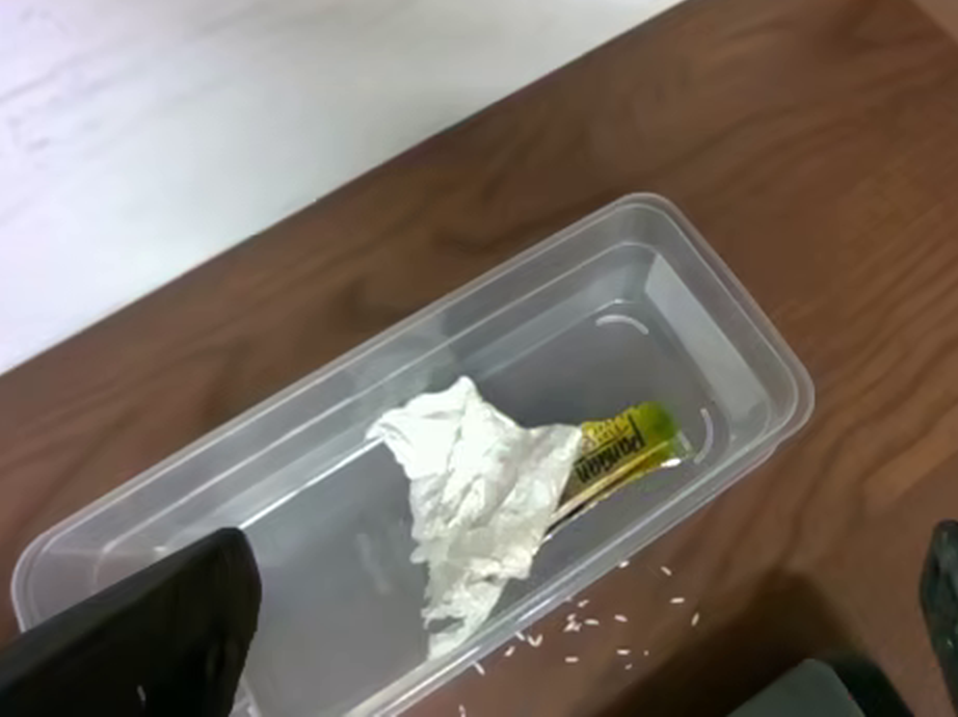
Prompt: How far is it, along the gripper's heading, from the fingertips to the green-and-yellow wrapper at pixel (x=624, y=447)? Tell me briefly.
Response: About 236 mm.

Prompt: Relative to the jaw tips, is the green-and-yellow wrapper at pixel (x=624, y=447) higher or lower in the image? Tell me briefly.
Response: The green-and-yellow wrapper at pixel (x=624, y=447) is higher in the image.

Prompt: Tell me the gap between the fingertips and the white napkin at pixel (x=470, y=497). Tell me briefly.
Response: It measures 251 mm.

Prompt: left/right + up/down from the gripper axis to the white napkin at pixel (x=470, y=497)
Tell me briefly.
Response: Move 54 mm to the left and 140 mm down.

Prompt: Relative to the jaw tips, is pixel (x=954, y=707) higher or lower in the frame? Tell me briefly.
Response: Pixel (x=954, y=707) is lower in the frame.

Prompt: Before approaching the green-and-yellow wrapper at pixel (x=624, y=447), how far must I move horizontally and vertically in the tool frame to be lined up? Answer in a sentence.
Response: It's 25 mm to the right and 133 mm down in the gripper's frame.

